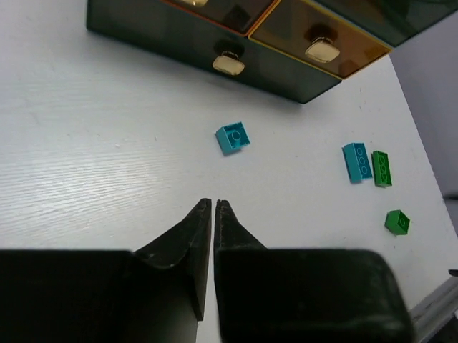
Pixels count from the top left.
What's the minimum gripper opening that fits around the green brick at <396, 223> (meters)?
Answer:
0.043 meters
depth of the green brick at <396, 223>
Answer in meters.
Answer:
0.479 meters
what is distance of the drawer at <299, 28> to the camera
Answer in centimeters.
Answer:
30.8 centimeters
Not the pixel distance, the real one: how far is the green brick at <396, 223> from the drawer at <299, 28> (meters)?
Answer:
0.368 meters
